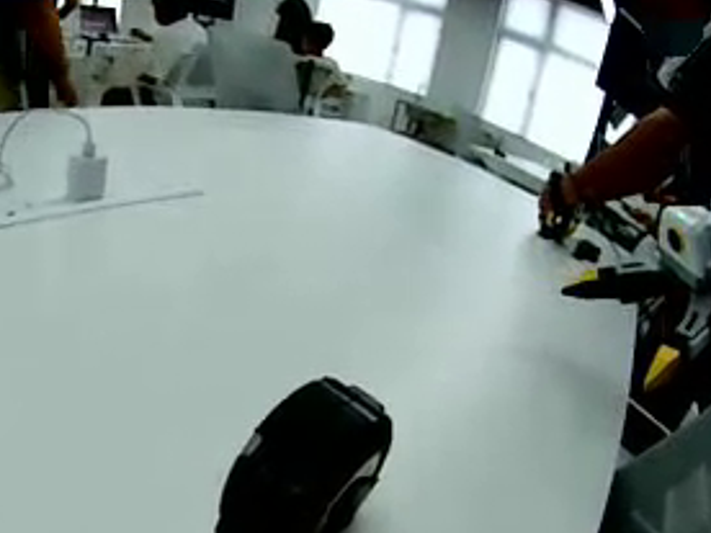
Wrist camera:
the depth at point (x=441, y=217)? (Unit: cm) approx. 99.9 cm
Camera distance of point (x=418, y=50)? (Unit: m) approx. 5.734 m
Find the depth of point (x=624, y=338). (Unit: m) approx. 0.781 m
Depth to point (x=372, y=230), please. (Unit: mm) approx. 776 mm
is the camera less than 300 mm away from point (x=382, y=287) no
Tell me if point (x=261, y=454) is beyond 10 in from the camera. no
